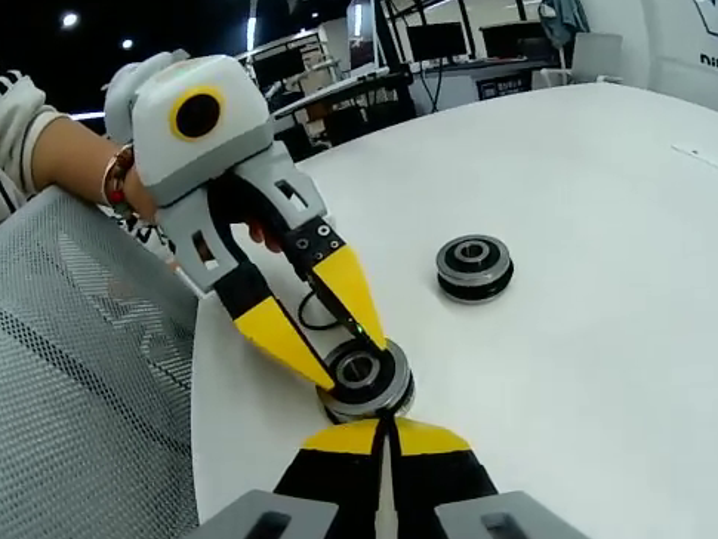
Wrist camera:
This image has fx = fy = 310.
the spot at (364, 336) camera depth (inches) = 5
depth to the spot at (486, 92) (inches) = 68
range the spot at (425, 234) to the spot at (347, 196) (inches) = 5
distance from camera to the spot at (425, 234) (inches) = 9
range to the spot at (347, 196) (inches) = 13
